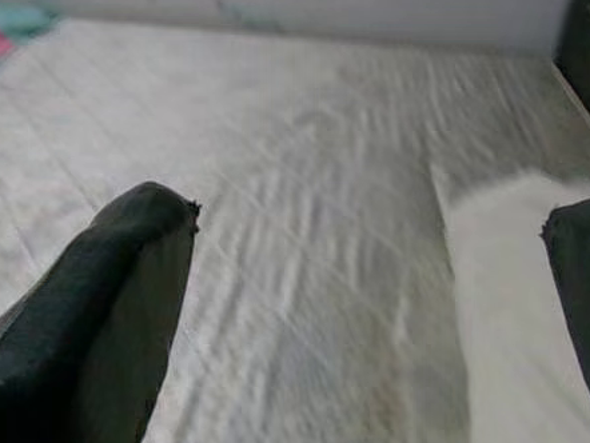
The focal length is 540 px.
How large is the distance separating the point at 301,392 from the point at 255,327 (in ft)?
0.312

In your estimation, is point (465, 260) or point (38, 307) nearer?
point (38, 307)

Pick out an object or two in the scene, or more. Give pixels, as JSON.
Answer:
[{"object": "pillow", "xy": [527, 275]}]

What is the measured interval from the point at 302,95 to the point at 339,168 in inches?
10.64

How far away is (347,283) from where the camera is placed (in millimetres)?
669

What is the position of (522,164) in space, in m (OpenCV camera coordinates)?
(0.380, -0.094, 0.882)

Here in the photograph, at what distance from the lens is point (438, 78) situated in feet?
3.762

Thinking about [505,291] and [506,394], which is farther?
[505,291]

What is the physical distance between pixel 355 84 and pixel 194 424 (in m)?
0.789

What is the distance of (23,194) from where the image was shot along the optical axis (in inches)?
31.71

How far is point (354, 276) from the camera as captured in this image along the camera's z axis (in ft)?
2.222

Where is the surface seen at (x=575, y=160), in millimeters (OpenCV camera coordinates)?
(477, -103, 891)

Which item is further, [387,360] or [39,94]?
[39,94]

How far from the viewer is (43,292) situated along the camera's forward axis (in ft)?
0.218

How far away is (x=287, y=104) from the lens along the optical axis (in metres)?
1.038

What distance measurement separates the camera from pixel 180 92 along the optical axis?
1.075 m

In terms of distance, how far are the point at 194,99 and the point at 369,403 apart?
712mm

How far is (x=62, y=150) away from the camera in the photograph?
2.962ft
